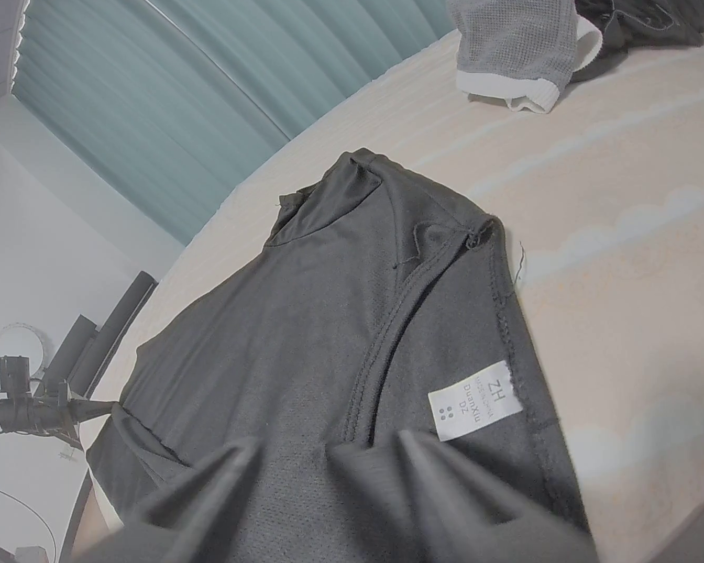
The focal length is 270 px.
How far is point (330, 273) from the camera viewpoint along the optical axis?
204mm

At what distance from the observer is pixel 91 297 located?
159.9 cm

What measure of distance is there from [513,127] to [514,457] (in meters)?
0.222

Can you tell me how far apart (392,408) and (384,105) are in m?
0.534

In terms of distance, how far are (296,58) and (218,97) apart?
0.526m

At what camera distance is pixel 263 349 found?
7.66 inches

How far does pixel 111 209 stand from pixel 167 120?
41.04 inches

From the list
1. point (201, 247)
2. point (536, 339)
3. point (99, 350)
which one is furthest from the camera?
point (99, 350)

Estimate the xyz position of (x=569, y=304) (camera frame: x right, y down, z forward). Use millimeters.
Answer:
(84, 8, 90)

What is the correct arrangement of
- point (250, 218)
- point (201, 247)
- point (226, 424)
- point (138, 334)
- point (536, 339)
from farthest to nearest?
point (201, 247) > point (138, 334) > point (250, 218) > point (226, 424) > point (536, 339)

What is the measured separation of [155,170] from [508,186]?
2.372 meters

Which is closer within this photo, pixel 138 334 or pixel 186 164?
pixel 138 334

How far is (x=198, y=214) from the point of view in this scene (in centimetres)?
202.9

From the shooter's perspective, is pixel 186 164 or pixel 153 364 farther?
pixel 186 164

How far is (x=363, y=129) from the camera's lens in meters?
0.437

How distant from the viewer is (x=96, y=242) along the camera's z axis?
1.676 m

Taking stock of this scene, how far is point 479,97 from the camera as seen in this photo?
0.835 ft

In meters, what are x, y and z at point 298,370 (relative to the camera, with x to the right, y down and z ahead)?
(-0.032, 0.054, 0.157)

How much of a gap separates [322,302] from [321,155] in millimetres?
412

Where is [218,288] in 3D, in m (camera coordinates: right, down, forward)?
(-0.189, 0.009, 0.357)

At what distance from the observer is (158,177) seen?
174.9 cm

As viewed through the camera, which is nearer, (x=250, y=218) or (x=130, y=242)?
(x=250, y=218)

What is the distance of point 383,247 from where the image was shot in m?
0.182
